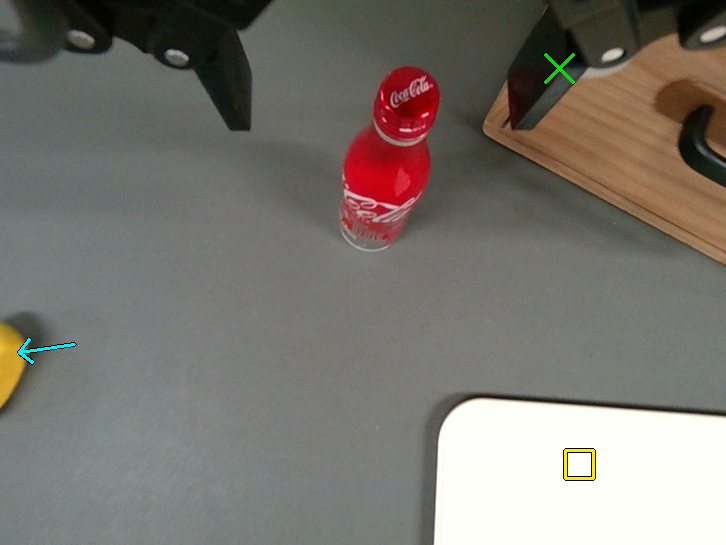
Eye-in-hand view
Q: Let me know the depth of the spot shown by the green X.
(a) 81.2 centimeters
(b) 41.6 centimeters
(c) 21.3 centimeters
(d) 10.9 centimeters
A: (d)
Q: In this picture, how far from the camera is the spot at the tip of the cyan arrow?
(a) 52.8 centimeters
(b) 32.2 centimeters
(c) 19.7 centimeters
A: (b)
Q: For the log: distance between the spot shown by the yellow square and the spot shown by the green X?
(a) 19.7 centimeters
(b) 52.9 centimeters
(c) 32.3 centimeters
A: (c)
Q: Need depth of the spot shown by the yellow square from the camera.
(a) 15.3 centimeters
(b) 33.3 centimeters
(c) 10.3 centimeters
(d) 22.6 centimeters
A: (b)
